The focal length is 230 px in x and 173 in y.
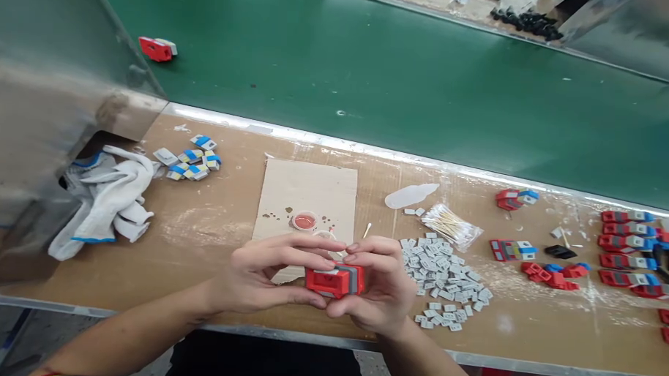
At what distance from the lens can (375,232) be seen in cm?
37.9

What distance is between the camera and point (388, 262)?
187mm

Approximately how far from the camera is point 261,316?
27.9 centimetres

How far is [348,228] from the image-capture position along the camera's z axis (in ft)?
1.200

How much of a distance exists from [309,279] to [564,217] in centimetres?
57.8

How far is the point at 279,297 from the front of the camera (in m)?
0.173

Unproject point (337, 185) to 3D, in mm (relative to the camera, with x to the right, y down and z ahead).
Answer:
(4, -6, 390)

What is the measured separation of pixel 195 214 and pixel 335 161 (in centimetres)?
25.6

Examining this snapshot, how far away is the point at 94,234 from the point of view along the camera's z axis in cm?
22.0

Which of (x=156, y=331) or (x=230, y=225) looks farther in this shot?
(x=230, y=225)

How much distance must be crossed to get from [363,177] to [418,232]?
154mm

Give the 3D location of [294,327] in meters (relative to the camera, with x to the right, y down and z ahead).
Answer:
(-0.053, 0.254, 0.287)

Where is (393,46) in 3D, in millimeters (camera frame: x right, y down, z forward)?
(134, -444, 622)

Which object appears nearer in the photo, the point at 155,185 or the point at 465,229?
the point at 155,185

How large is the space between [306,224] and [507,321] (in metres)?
0.381

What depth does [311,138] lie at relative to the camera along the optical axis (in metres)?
0.428

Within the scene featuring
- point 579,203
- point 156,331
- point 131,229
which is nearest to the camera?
point 156,331

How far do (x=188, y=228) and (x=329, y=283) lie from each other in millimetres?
245

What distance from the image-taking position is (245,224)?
0.325 meters

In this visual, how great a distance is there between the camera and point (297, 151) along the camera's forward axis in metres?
0.405

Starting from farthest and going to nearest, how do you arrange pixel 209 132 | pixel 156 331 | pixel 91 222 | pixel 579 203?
1. pixel 579 203
2. pixel 209 132
3. pixel 91 222
4. pixel 156 331

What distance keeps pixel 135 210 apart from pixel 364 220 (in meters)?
0.335
